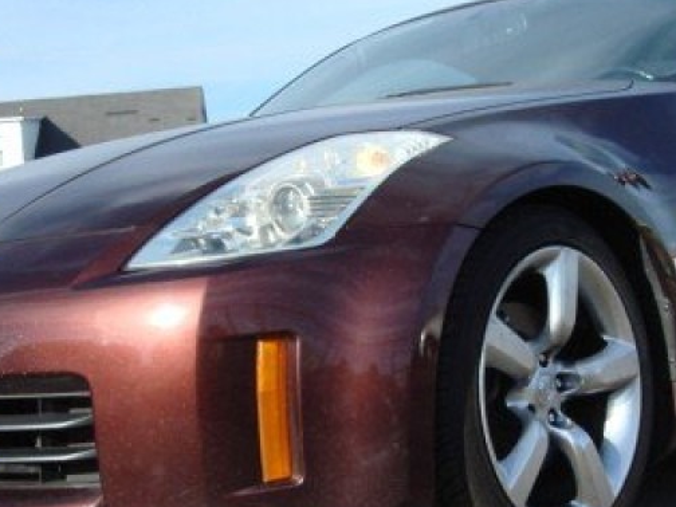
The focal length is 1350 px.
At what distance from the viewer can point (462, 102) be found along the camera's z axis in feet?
10.9

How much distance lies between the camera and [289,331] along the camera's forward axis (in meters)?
2.57

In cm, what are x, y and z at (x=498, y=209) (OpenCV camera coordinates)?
(34, -9, 286)

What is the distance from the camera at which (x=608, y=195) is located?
3.14m

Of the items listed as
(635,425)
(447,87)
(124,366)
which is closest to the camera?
(124,366)

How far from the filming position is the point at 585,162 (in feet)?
10.2

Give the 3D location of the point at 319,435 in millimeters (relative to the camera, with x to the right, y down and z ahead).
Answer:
(-35, 350, 2588)

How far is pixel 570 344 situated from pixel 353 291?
2.56ft

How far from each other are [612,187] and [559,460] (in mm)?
659

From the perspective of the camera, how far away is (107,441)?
2.59 m

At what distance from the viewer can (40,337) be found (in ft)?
8.62

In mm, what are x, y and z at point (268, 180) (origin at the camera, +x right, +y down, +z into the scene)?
(-143, -152, 2824)

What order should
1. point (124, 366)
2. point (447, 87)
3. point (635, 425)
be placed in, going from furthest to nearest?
1. point (447, 87)
2. point (635, 425)
3. point (124, 366)

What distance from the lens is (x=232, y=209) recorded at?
2.77 meters

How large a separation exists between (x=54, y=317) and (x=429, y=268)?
0.74m

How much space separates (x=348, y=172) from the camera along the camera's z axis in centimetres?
283

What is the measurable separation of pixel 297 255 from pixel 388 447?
414 mm

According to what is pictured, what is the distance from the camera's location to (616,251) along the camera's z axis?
326 centimetres

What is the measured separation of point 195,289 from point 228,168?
0.44m

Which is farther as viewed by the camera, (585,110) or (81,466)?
(585,110)

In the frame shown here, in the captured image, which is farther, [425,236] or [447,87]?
[447,87]

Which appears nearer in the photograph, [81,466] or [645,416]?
[81,466]

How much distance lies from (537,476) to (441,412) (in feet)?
1.27
